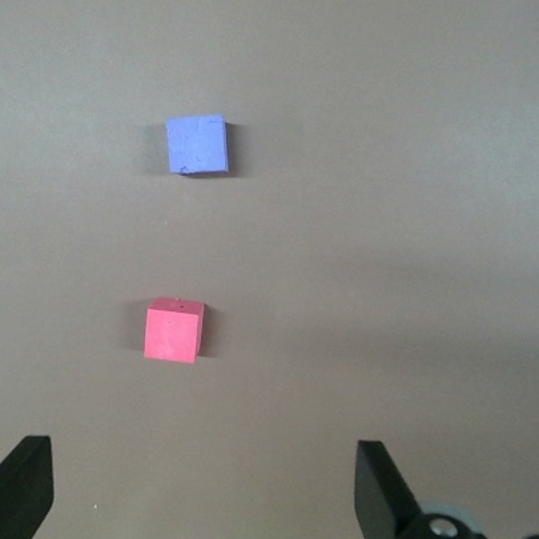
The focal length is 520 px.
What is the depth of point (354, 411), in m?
0.66
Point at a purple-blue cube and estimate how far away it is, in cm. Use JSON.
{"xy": [198, 147], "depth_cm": 56.2}
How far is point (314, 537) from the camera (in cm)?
69.3
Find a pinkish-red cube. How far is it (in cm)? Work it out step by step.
Location: (173, 330)
Edges: (169, 360), (178, 299)
Size in the image = √((178 − 169)² + (360 − 299)²) = 62 px
Actual size ≈ 7.4 cm
Distance = focal length × actual size ÷ size in the image = 520 × 7.4 ÷ 62 = 62.1 cm
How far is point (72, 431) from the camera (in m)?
0.68
